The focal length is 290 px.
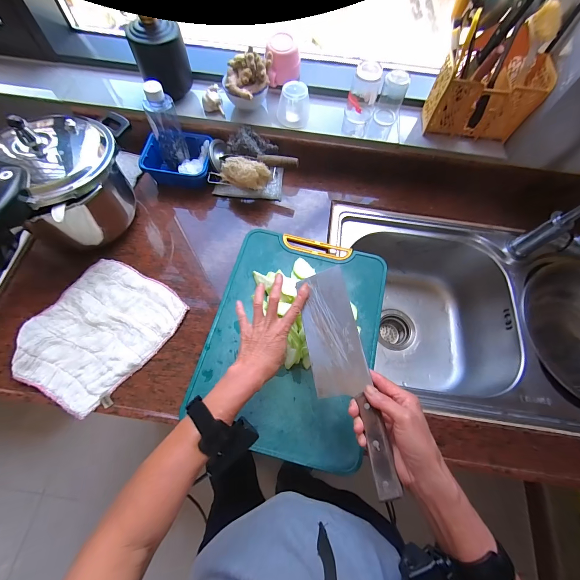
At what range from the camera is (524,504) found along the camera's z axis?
3.624 ft

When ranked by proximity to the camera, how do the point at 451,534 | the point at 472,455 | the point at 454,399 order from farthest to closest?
the point at 454,399 > the point at 472,455 > the point at 451,534

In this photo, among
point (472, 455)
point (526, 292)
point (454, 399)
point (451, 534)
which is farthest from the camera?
point (526, 292)

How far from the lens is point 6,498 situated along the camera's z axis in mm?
1372

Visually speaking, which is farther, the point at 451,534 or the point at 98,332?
the point at 98,332

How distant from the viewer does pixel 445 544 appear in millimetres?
284

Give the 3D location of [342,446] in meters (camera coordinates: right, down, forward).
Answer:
(0.081, 0.244, 0.447)

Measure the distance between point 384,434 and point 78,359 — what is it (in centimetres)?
50.5

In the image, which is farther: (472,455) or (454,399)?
(454,399)

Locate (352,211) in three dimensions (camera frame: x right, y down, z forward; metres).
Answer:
(0.146, -0.183, 0.671)

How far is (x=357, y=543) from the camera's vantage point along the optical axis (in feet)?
1.117

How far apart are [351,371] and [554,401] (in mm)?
442

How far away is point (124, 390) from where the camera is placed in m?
0.487

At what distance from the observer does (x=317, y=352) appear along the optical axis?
40.9cm

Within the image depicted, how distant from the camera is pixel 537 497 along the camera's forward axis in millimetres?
1077

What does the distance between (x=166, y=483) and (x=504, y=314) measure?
702 mm

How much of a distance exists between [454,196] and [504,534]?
52.35 inches

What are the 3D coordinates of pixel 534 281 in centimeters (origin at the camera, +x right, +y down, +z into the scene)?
(54.5, -1.8, 64.0)

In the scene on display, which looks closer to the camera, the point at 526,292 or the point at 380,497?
the point at 380,497

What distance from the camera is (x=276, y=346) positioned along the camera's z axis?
40.2cm

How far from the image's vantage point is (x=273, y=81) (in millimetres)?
625

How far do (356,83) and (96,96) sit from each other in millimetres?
686

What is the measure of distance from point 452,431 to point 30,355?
72.2 centimetres
